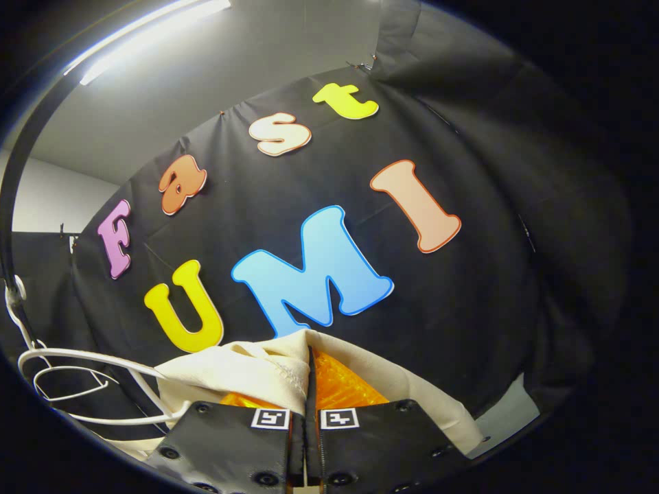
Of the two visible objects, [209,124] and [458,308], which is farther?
[209,124]

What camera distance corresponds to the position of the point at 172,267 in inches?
21.47

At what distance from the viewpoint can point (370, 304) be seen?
0.52 metres

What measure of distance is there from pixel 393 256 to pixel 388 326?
0.666 ft

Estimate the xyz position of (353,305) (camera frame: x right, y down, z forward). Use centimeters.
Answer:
(6.2, 16.2, 51.7)

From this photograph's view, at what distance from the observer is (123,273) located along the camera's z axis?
0.54m

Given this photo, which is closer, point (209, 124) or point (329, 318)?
point (329, 318)

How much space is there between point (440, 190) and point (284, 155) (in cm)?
47.8

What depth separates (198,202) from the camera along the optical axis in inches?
22.81

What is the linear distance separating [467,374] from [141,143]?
2.07 m

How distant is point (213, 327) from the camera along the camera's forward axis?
51.3 centimetres

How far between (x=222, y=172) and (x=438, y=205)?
662 mm

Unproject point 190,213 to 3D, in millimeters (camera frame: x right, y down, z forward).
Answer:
(-426, -122, 574)

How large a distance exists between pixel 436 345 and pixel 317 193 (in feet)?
1.93

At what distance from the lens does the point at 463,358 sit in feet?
1.70

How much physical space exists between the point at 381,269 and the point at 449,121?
0.62 m

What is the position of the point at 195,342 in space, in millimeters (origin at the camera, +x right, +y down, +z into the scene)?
(-389, 326, 505)

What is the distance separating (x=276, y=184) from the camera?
22.79 inches

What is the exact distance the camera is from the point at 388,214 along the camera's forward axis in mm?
558

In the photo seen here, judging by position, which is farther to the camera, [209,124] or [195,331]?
[209,124]

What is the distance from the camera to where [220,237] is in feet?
1.82
